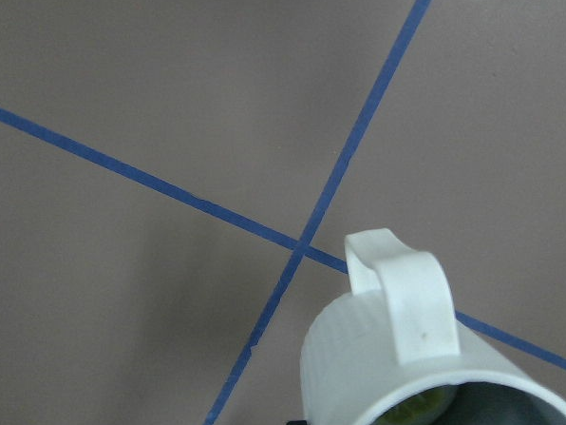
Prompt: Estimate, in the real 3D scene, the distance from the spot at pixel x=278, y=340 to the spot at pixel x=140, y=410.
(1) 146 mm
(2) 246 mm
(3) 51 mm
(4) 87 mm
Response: 1

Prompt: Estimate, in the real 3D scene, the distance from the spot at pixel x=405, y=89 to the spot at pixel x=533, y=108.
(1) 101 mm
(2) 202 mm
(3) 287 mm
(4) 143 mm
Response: 1

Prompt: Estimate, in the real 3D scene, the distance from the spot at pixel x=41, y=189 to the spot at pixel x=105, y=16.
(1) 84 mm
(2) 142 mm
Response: 2

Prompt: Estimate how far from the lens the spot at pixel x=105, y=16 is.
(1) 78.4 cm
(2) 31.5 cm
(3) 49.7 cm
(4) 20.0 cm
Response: 2

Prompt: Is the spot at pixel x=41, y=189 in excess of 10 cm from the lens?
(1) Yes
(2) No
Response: 1

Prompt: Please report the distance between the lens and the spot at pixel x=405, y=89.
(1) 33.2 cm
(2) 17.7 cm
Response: 1

